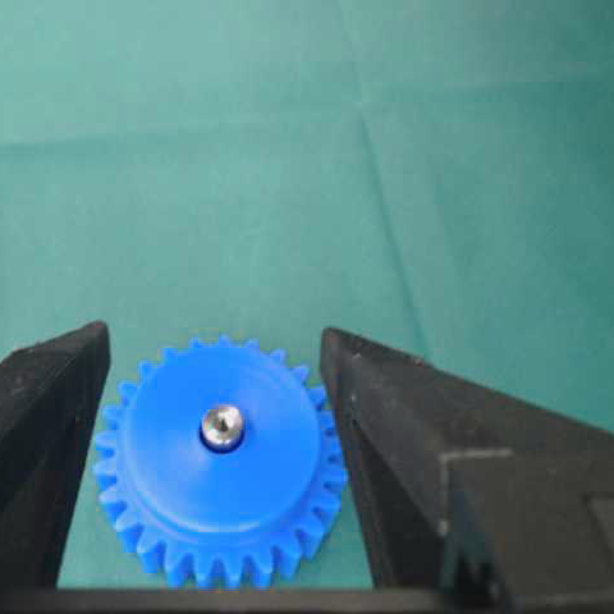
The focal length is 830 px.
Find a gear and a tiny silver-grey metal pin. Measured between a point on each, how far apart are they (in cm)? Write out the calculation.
Gear: at (221, 454), depth ≈ 24.6 cm
Tiny silver-grey metal pin: at (221, 422), depth ≈ 24.7 cm
Difference across the image ≈ 0.9 cm
Depth difference = 24.7 - 24.6 = 0.1 cm
Total distance = √(difference across the image² + depth difference²) = √(0.9² + 0.1²) = 0.9 cm
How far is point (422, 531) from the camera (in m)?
0.120
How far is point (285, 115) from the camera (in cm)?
36.5
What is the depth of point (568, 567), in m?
0.078
